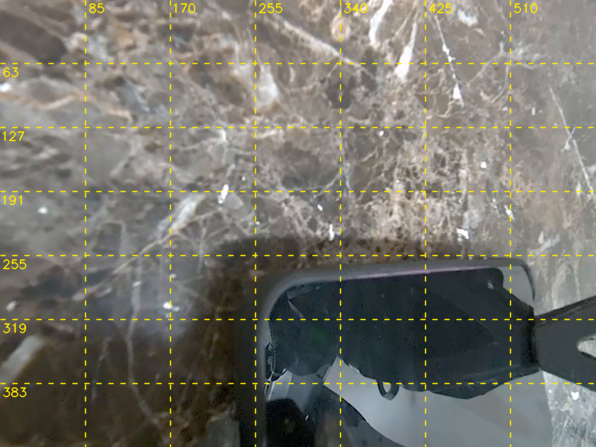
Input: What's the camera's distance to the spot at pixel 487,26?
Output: 7.5 inches.
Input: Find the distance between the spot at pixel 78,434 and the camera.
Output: 3.2 inches.
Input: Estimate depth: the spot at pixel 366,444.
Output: 4.7 inches.
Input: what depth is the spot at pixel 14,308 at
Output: 2.9 inches.
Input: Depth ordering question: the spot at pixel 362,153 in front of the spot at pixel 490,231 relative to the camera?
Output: Yep.
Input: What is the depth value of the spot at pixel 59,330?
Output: 3.1 inches.
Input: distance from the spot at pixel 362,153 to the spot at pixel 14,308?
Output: 3.8 inches.
